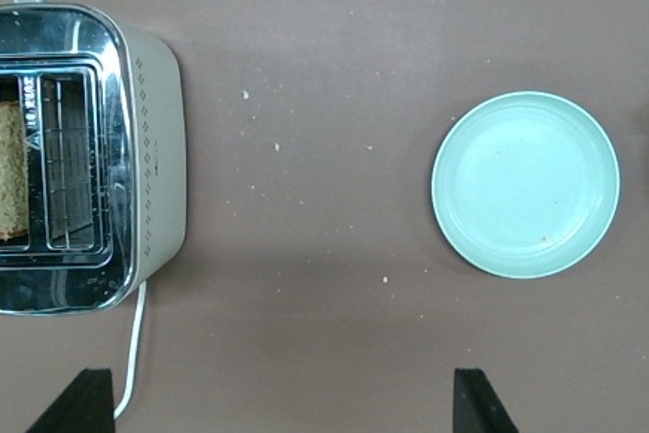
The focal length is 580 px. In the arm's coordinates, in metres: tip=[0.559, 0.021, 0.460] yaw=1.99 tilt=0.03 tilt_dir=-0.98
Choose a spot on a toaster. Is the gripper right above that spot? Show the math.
Toaster: pixel (94, 82)
Spot straight below the gripper: (325, 179)
Error right in the image ≈ -0.173 m
Error up in the image ≈ 0.101 m
Image right, in the arm's axes = (cos(yaw), sin(yaw)) = (cos(1.99), sin(1.99)) = (-0.407, 0.913)
Image up, in the arm's axes = (-sin(yaw), cos(yaw)) = (-0.913, -0.407)
Move = error right × image right + error up × image up = -0.173 × (-0.407, 0.913) + 0.101 × (-0.913, -0.407) = (-0.022, -0.199) m
New position = tip + move = (0.559, 0.021) + (-0.022, -0.199) = (0.537, -0.178) m
Distance to move = √((-0.022)² + (-0.199)²) = 0.200 m
Lined up (within 0.02 m)? 0.200 ≥ 0.02, so no
